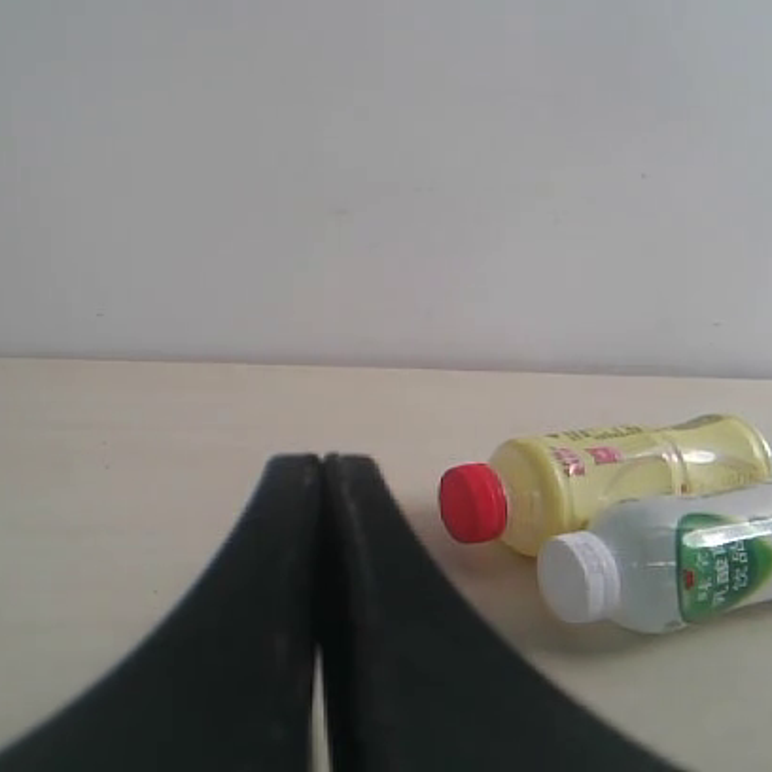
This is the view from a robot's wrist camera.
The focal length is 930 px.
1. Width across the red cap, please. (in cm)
3.8 cm
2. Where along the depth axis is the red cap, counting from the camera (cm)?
49.1 cm
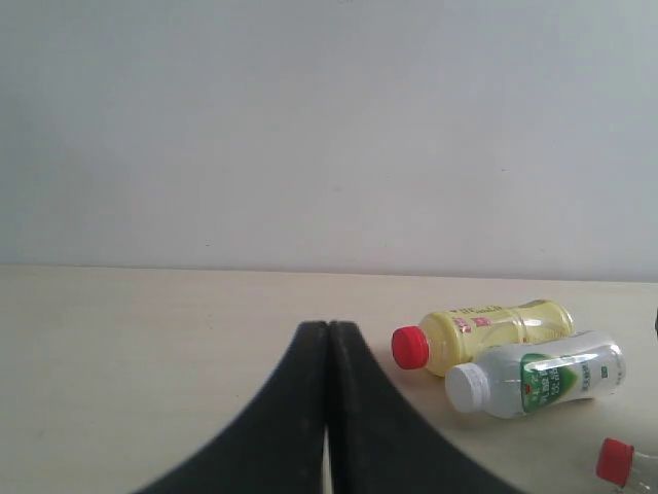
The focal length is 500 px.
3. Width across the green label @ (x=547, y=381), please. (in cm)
4.1 cm
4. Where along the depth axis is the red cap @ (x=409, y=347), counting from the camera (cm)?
49.1 cm
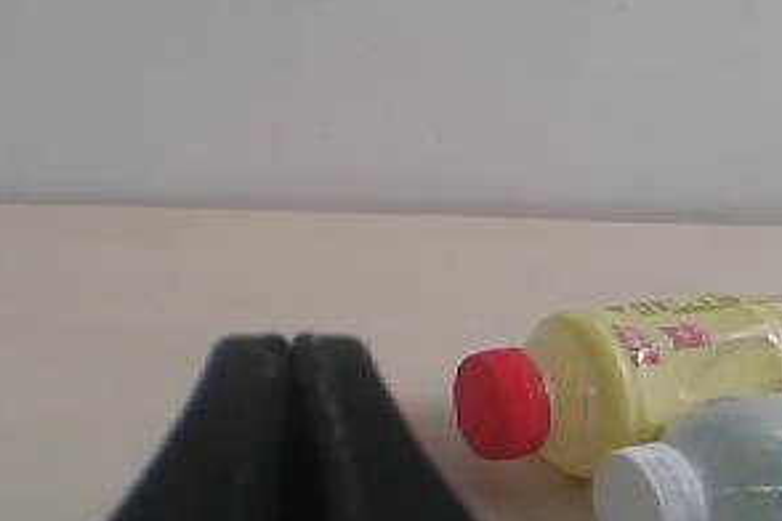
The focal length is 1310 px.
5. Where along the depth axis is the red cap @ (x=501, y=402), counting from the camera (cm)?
49.1 cm
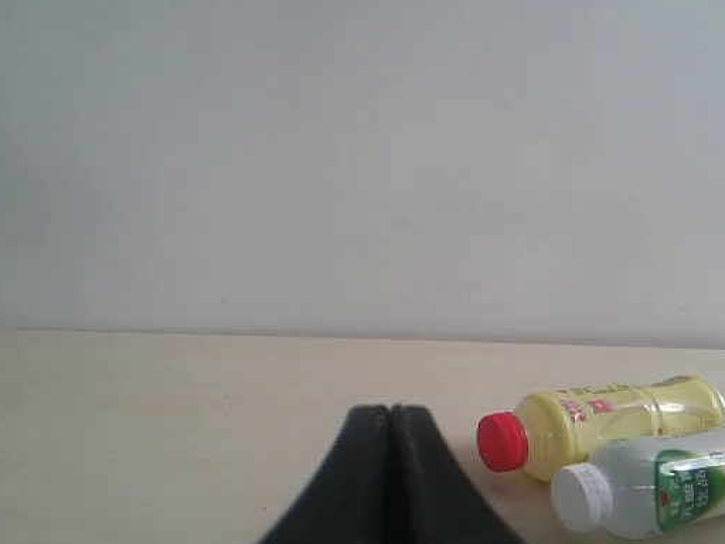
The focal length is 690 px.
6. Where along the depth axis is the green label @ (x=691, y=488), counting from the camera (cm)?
44.6 cm
